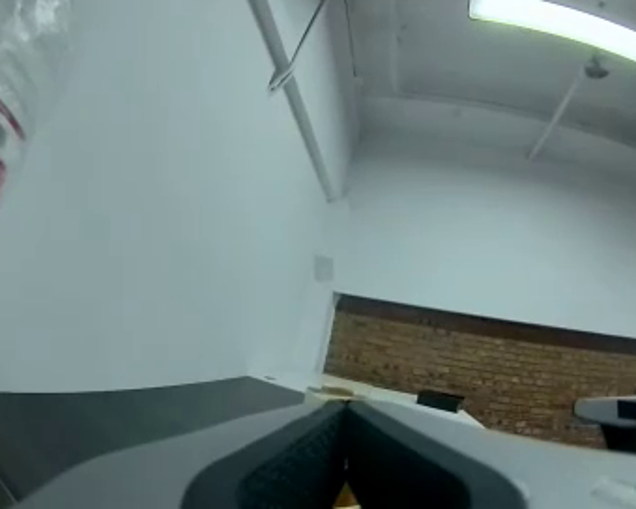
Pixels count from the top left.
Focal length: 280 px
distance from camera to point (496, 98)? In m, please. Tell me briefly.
Point (496, 98) is at a depth of 1.995 meters.
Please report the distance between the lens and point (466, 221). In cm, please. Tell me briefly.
Point (466, 221) has a depth from the camera of 215.7 centimeters.
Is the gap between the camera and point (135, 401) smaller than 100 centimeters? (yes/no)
Yes.
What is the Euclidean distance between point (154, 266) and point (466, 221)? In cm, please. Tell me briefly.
From point (154, 266) to point (466, 221) it is 222.1 centimeters.
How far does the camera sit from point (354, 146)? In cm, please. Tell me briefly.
In this image, the depth of point (354, 146) is roughly 255.3 centimeters.
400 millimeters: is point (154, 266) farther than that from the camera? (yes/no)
Yes.
